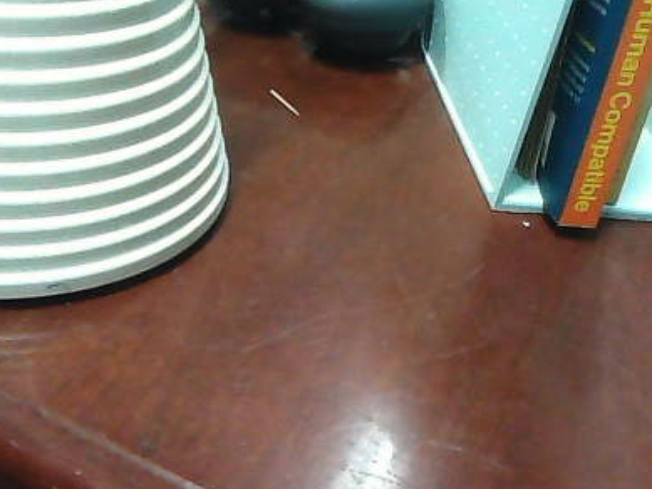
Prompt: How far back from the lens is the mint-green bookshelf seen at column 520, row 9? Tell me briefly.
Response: Around 35.5 cm.

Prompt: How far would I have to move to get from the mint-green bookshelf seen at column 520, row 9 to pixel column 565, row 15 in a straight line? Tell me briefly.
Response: I get 4.3 cm.

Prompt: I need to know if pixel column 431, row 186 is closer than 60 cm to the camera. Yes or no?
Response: Yes

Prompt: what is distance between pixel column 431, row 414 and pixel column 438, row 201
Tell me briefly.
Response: ~13.7 cm

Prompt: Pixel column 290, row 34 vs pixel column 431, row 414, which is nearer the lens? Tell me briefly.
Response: Pixel column 431, row 414 is nearer the lens.

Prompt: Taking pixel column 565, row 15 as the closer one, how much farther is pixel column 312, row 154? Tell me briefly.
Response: That's about 6.5 cm.

